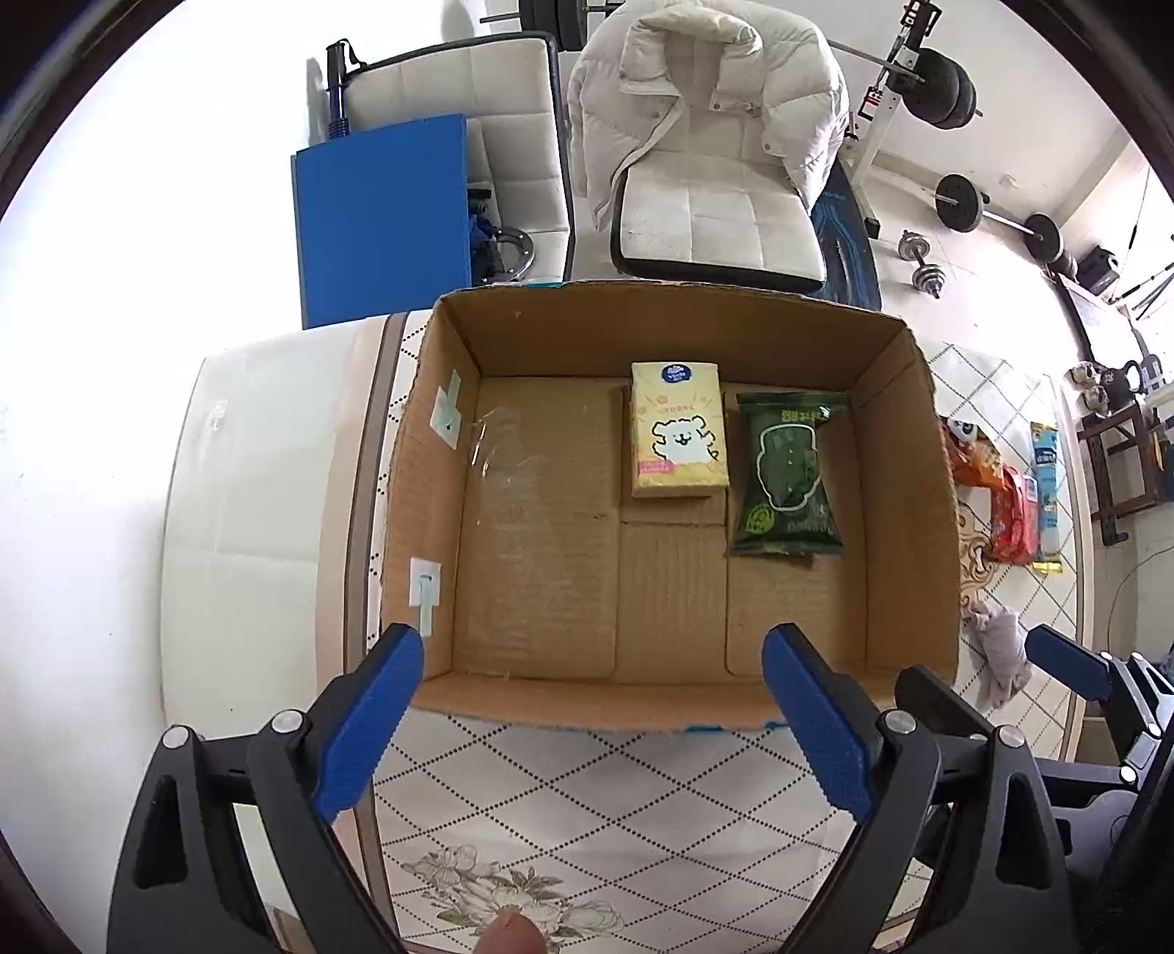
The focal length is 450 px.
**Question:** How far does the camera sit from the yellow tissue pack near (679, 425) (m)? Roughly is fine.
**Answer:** 0.30 metres

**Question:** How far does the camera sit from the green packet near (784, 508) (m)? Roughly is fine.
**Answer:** 0.29 metres

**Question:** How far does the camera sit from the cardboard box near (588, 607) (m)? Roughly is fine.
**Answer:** 0.32 metres

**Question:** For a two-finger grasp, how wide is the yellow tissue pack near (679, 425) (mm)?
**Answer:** 65 millimetres

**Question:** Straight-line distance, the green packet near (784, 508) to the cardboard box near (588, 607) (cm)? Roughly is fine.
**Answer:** 16 centimetres

